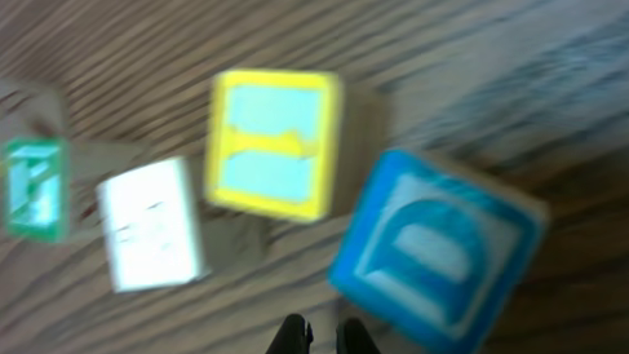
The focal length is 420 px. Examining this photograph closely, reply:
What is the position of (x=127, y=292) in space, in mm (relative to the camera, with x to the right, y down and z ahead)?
(-70, 43, 159)

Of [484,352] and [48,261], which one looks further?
[48,261]

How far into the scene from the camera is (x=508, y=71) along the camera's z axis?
94 mm

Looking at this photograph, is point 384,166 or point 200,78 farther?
point 200,78

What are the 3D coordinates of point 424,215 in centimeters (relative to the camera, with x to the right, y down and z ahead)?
(2.0, 0.7, 7.3)

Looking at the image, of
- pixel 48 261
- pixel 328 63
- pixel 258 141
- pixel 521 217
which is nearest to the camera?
pixel 521 217

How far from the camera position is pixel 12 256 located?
19.7 cm

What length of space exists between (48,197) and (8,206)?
23 millimetres

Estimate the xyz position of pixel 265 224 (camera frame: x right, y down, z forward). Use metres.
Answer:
(-0.015, 0.014, 0.127)

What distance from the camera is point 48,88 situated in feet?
0.553

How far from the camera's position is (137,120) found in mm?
153

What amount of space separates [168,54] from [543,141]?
0.391ft

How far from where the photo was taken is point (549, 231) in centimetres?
9.0

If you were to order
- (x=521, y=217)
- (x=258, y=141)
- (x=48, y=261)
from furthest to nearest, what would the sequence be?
(x=48, y=261) → (x=258, y=141) → (x=521, y=217)

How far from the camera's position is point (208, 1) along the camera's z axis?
136 mm

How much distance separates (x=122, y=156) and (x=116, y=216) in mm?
35

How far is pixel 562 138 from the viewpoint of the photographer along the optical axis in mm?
89

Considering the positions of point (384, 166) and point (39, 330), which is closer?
point (384, 166)

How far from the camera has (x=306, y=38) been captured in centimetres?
11.9

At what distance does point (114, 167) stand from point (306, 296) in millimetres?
76

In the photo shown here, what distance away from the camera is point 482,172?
0.097 metres

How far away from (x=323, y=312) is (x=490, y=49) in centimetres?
8.1
